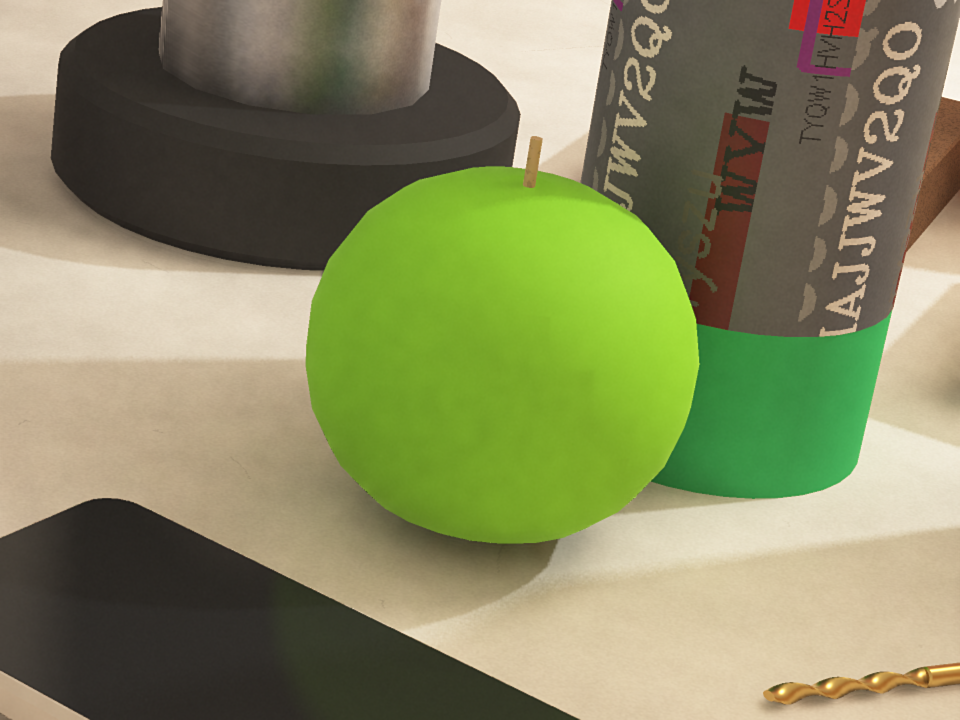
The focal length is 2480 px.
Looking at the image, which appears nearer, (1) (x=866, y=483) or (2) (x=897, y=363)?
(1) (x=866, y=483)

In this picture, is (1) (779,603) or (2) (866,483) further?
(2) (866,483)

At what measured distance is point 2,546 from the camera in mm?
472

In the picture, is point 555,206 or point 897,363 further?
point 897,363

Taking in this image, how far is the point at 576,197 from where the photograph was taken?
0.501 metres

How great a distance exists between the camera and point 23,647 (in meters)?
0.440

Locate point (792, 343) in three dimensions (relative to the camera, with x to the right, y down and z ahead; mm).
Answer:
(68, -4, 543)

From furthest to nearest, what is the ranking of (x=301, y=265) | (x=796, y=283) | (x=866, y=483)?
1. (x=301, y=265)
2. (x=866, y=483)
3. (x=796, y=283)

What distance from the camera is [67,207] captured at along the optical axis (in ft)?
2.166

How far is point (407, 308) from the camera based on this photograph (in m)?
0.481

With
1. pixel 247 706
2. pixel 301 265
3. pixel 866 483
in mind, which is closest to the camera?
pixel 247 706

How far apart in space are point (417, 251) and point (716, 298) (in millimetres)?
83

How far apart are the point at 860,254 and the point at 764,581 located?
7.6cm

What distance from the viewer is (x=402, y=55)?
0.659m

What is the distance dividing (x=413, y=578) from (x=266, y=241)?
0.523ft

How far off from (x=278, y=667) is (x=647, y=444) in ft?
0.305

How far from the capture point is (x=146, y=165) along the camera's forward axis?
63.7 cm

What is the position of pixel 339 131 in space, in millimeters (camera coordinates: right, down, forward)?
(-36, -59, 641)

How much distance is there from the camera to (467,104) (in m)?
0.677

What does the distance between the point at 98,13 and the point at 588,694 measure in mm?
426

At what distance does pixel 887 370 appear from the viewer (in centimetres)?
63.9

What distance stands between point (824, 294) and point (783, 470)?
0.043 metres

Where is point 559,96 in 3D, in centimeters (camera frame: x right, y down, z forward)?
(2.6, -8.7, 81.5)
